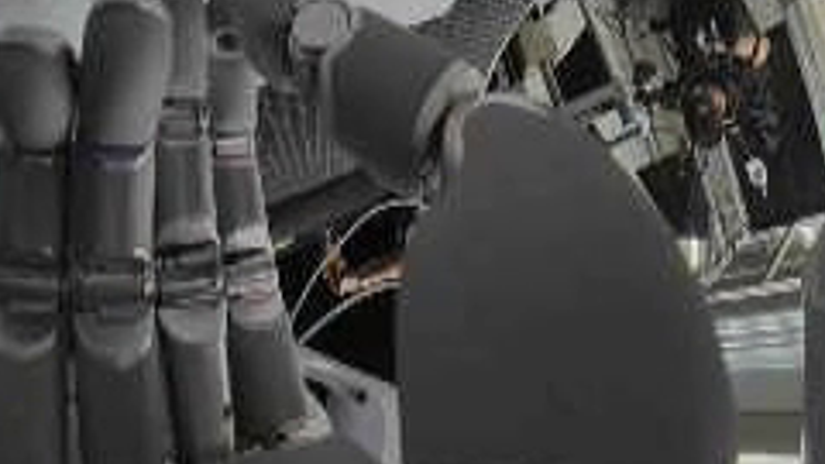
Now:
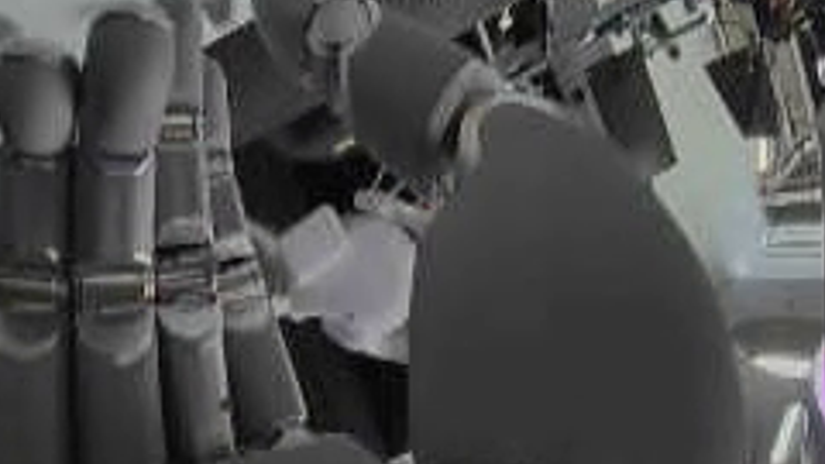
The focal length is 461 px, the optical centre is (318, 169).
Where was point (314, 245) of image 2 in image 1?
hidden
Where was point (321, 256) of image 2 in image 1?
hidden
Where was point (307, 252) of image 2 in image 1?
hidden
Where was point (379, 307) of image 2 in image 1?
out of view
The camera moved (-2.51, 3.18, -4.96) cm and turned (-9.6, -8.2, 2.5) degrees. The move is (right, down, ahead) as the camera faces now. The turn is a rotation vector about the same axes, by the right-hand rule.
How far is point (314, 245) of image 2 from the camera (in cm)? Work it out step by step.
Match in image 1: hidden, so can't triangulate
Depth by eye ≈ 31.7 cm
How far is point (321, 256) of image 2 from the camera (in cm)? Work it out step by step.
Match in image 1: hidden, so can't triangulate
Depth by eye ≈ 31.5 cm
